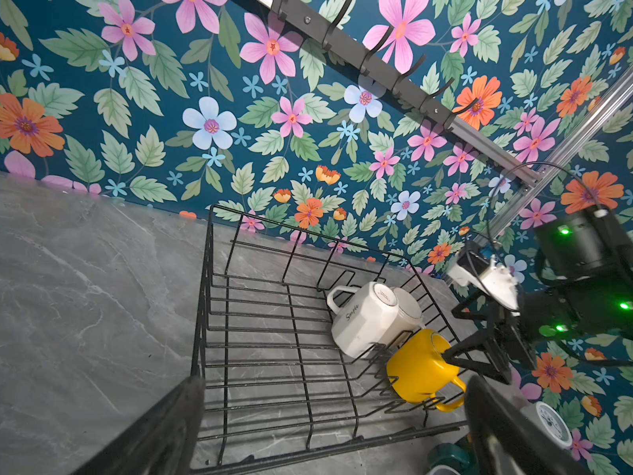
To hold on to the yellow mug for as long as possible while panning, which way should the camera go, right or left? right
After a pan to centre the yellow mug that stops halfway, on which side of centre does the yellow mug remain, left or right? right
